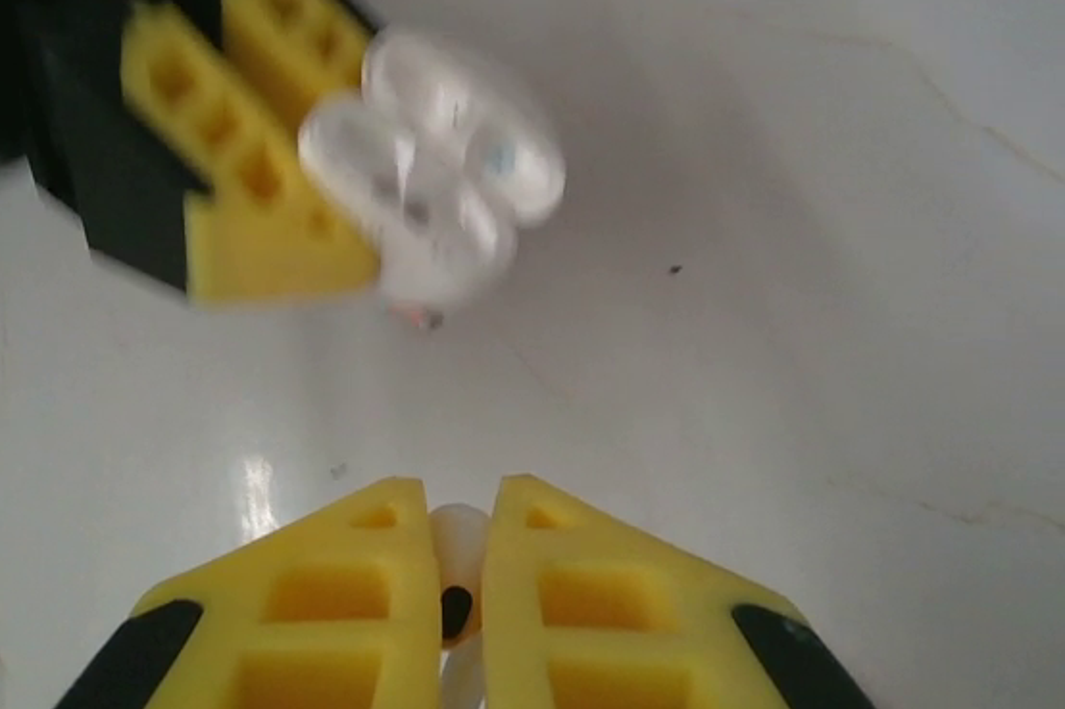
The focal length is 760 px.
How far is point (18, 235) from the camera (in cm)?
33.4
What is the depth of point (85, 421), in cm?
27.4
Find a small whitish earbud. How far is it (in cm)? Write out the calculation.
Pixel: (460, 527)
Edge pixels: (457, 503), (472, 635)
Size in the image = sqrt((472 - 457)**2 + (635 - 503)**2) = 133 px
Actual size ~ 1.4 cm
Depth = focal length * actual size / size in the image = 760 * 1.4 / 133 = 8.0 cm
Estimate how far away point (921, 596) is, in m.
0.181
